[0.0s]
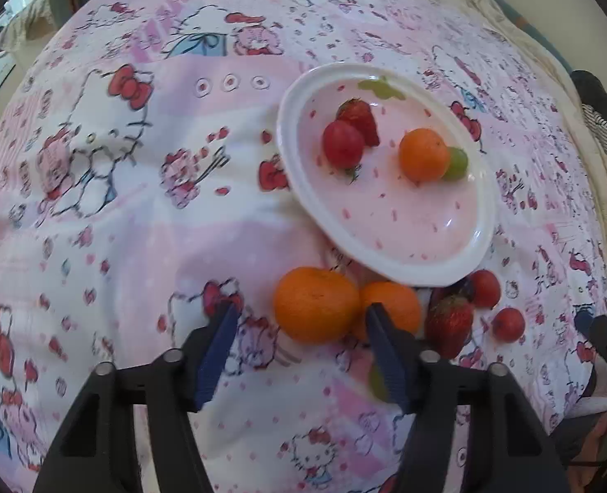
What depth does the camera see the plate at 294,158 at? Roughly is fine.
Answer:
Relative to the camera, the plate at 294,158 sits at a depth of 15 cm.
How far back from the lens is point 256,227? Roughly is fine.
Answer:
Seen from the camera, point 256,227 lies at a depth of 14 cm.
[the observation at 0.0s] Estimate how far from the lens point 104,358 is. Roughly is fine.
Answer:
Relative to the camera, point 104,358 sits at a depth of 10 cm.
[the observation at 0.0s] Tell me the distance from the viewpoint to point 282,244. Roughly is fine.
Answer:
In camera coordinates, point 282,244 has a depth of 14 cm.
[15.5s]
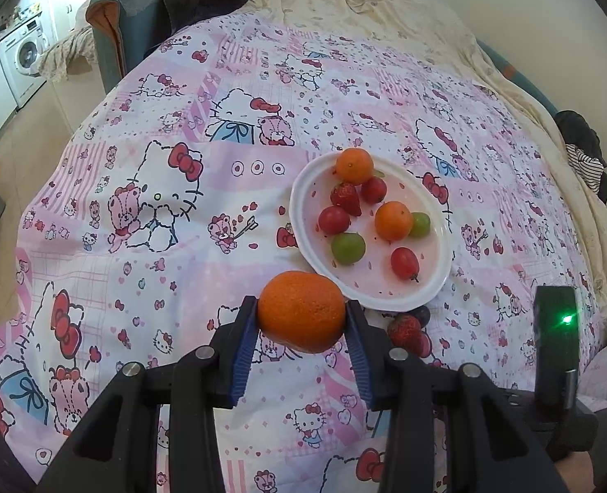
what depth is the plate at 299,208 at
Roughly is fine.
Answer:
From where the picture was taken, the plate at 299,208 is about 25 cm away.
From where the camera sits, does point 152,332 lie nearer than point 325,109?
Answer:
Yes
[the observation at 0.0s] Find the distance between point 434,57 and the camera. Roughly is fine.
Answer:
Point 434,57 appears at a camera distance of 25 cm.
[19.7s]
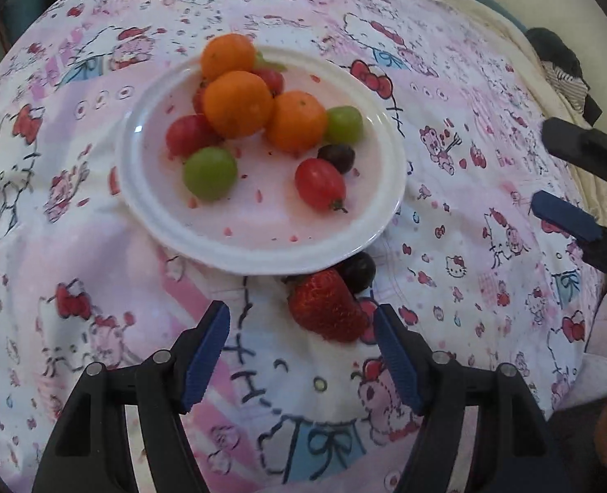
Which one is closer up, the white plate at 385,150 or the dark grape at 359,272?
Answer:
Between the white plate at 385,150 and the dark grape at 359,272, the one that comes first in depth is the dark grape.
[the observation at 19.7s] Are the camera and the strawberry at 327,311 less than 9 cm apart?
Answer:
No
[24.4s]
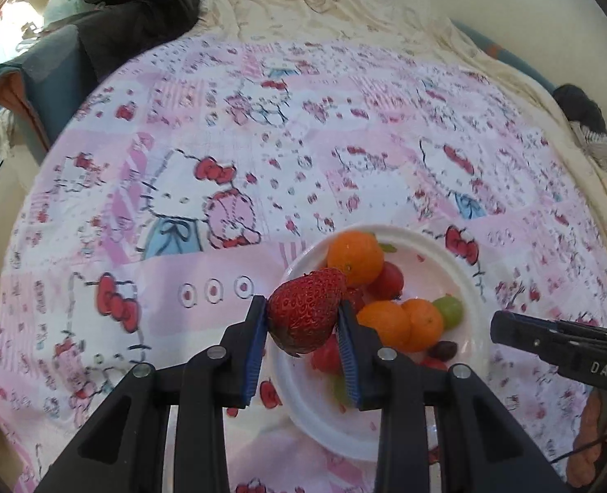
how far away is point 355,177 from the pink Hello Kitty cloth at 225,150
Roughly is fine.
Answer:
A straight line from the pink Hello Kitty cloth at 225,150 to point 355,177 would be 14 cm long.
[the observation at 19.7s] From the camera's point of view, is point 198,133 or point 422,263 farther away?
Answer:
Out of point 422,263 and point 198,133, the one further from the camera is point 422,263.
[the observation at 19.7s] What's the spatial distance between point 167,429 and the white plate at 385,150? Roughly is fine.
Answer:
distance from point 167,429 to the white plate at 385,150 is roughly 20 cm
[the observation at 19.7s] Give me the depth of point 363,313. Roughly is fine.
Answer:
In camera coordinates, point 363,313 has a depth of 14 cm.
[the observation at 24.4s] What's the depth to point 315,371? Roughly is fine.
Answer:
Seen from the camera, point 315,371 lies at a depth of 17 cm.
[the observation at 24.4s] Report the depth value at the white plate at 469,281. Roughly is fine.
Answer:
The camera sees the white plate at 469,281 at a depth of 21 cm.
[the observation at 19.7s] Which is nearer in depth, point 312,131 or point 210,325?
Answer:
When point 312,131 and point 210,325 are compared by distance to the camera, the closer is point 210,325.
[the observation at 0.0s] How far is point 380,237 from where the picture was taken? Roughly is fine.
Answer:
The image puts point 380,237 at a depth of 17 cm.
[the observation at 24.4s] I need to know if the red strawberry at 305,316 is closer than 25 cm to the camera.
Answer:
Yes
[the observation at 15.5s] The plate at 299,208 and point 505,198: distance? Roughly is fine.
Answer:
The distance of the plate at 299,208 from point 505,198 is about 39 cm.
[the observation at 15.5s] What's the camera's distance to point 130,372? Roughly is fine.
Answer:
The estimated depth of point 130,372 from the camera is 6 cm.
